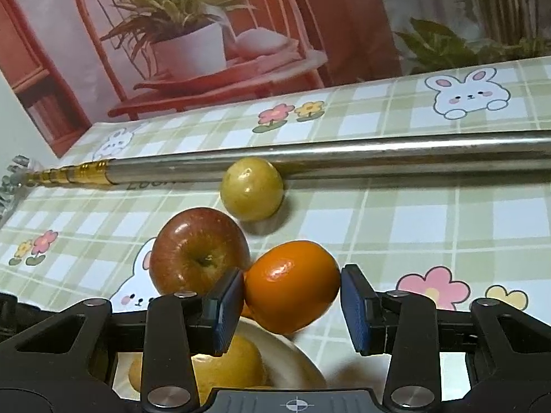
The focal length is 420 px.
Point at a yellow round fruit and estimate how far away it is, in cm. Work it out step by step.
Position in the image: (250, 190)
Endpoints: (229, 167), (274, 212)
Apparent size = sqrt((274 - 229)**2 + (212 - 167)**2) = 64 px
Physical size ~ 4.8 cm
Distance = focal length * physical size / apparent size = 420 * 4.8 / 64 = 31.5 cm
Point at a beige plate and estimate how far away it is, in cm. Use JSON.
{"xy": [290, 370], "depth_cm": 18.9}
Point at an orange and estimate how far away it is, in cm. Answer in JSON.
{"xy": [290, 285], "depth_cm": 13.7}
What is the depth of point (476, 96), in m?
0.347
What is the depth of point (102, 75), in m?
0.760
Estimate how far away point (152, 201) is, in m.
0.399
